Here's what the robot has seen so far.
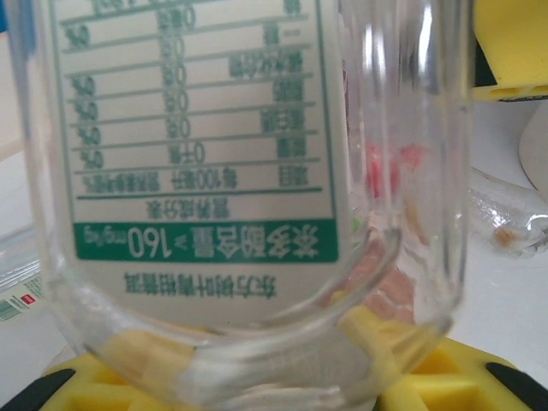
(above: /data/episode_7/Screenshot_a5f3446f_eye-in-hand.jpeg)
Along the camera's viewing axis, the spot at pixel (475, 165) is 0.395 meters out.
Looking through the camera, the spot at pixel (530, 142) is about 0.404 meters away.
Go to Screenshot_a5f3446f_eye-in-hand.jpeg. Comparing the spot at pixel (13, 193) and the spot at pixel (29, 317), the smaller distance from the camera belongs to the spot at pixel (29, 317).
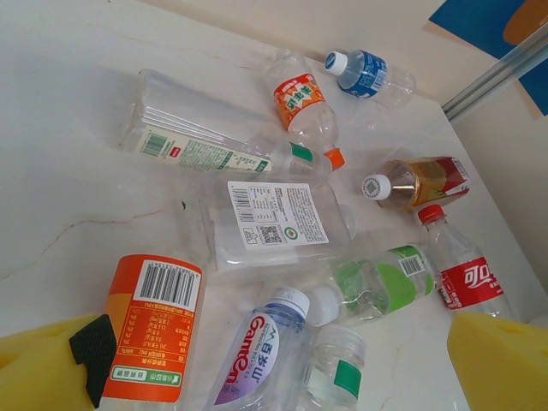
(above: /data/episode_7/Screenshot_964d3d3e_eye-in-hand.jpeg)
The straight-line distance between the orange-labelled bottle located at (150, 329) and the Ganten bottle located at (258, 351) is 0.072 meters.
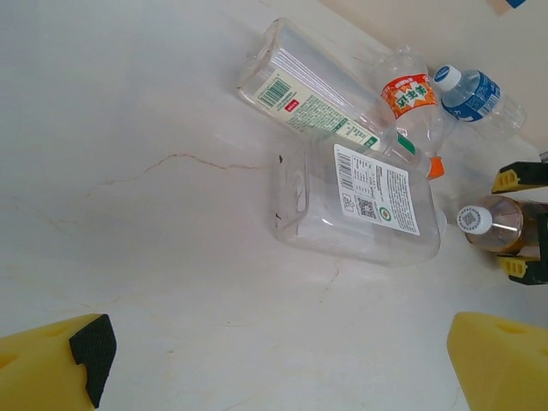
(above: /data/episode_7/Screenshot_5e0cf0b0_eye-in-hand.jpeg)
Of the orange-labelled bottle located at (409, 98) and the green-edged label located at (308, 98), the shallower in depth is the green-edged label.
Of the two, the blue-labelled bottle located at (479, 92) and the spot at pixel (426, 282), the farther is the blue-labelled bottle located at (479, 92).
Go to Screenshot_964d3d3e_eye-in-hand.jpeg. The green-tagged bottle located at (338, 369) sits 0.244 meters from the camera.
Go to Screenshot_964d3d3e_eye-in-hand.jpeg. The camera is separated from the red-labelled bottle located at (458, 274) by 0.387 meters.
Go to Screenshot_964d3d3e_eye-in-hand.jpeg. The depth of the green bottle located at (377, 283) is 0.294 meters.
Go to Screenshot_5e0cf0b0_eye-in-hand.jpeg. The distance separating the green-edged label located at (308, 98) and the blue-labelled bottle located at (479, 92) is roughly 0.346 meters.
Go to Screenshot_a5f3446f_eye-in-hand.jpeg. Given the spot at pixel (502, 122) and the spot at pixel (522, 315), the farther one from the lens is the spot at pixel (502, 122).
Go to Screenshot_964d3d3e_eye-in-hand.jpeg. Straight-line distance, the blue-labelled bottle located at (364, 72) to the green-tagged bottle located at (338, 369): 0.417 meters.
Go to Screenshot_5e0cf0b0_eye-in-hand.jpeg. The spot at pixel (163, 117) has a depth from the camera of 0.243 meters.
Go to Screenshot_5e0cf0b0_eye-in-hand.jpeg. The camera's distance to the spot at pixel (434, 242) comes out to 0.277 meters.
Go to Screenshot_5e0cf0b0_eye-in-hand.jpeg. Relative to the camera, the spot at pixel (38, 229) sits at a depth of 0.177 meters.
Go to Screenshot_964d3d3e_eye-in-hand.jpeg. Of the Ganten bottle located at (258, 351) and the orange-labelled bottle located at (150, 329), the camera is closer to the orange-labelled bottle.
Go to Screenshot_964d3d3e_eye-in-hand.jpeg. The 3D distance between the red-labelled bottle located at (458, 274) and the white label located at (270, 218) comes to 0.254 meters.
